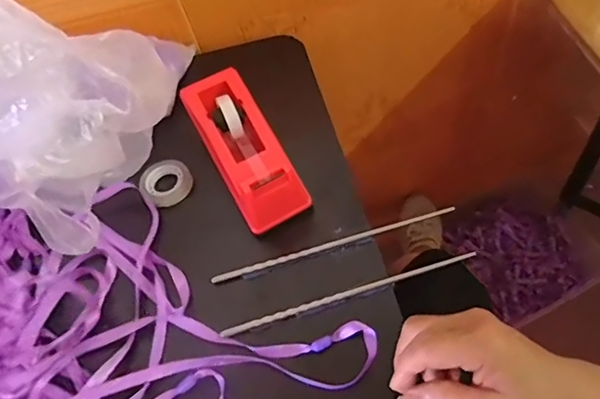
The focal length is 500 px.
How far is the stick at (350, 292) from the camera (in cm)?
42.4
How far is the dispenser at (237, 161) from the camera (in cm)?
47.8
